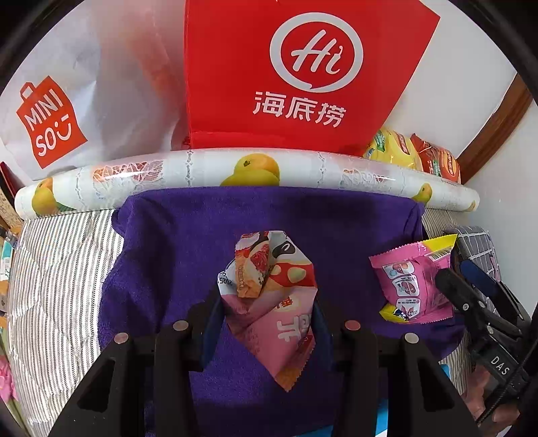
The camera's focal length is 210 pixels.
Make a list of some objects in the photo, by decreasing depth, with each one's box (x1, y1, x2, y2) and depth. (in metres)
1. yellow chip bag: [363, 127, 423, 171]; 0.262 m
2. purple towel: [99, 187, 463, 437]; 0.176 m
3. rolled plastic tablecloth: [15, 148, 479, 219]; 0.147 m

